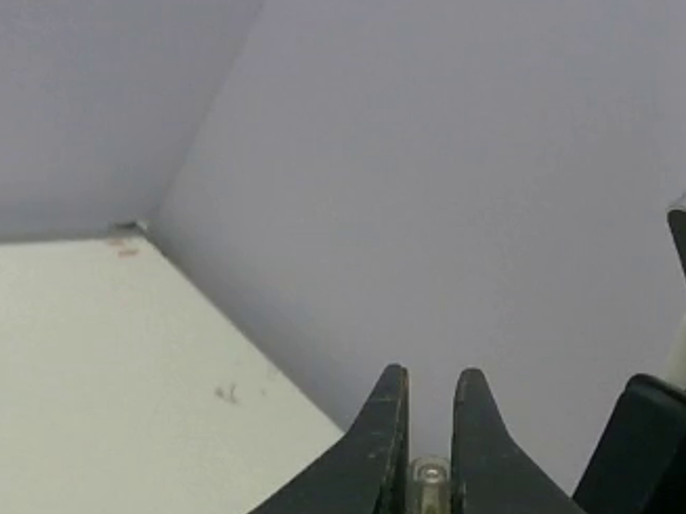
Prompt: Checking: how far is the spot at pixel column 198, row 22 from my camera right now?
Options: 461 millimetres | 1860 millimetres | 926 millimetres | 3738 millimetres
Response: 926 millimetres

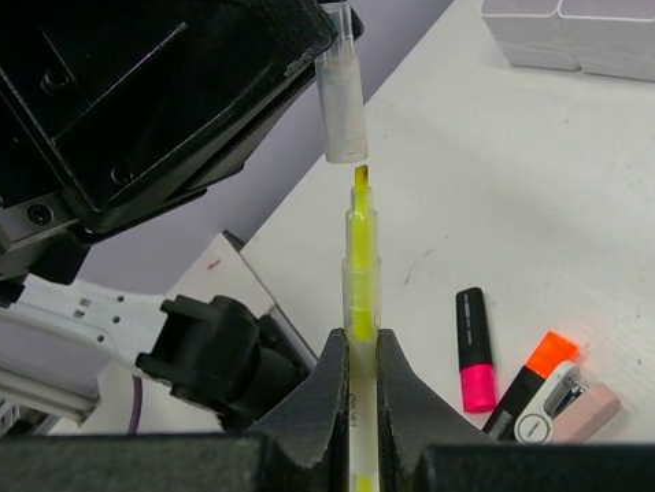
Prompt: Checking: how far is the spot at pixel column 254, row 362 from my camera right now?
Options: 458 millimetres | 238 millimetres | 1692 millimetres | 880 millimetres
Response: 458 millimetres

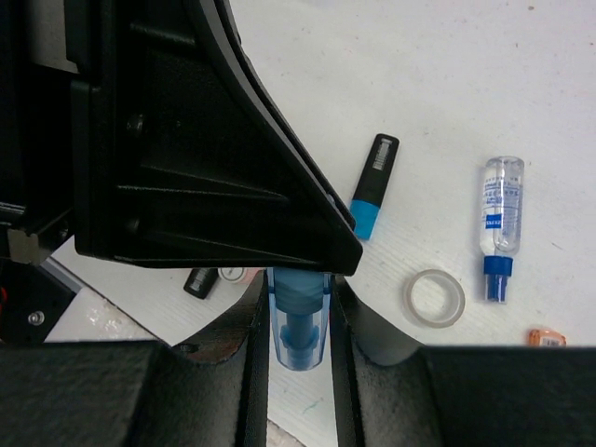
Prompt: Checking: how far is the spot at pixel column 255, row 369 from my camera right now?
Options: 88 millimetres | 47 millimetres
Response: 88 millimetres

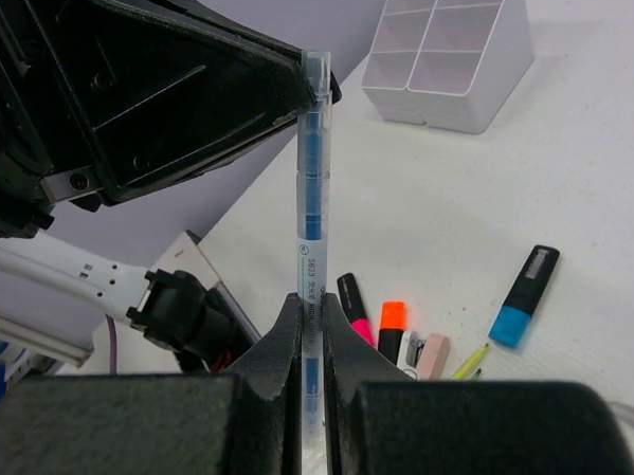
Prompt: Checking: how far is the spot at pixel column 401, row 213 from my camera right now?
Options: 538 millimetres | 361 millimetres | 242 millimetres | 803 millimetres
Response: 538 millimetres

